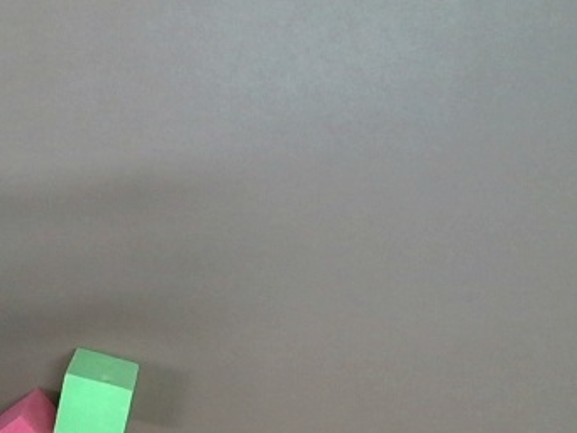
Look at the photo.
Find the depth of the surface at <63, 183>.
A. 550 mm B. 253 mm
A
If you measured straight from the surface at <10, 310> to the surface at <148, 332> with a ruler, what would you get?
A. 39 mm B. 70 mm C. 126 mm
C
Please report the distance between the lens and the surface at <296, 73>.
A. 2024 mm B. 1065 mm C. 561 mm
C
